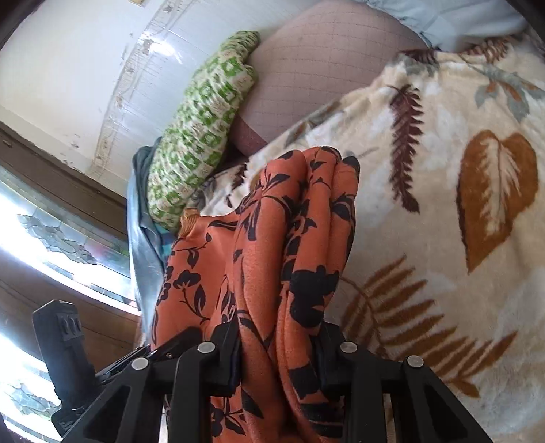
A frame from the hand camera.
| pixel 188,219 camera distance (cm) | 26 |
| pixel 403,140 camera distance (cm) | 25 |
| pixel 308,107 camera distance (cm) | 45 |
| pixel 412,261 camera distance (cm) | 18 |
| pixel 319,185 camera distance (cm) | 12 |
